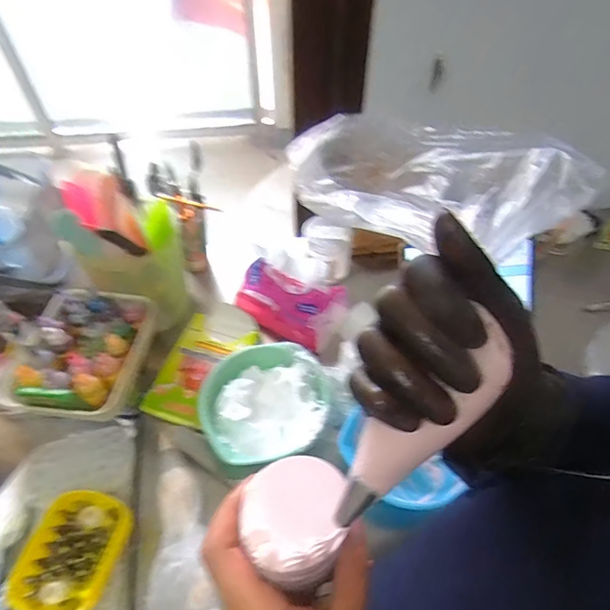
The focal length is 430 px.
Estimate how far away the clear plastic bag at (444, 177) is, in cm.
27.2
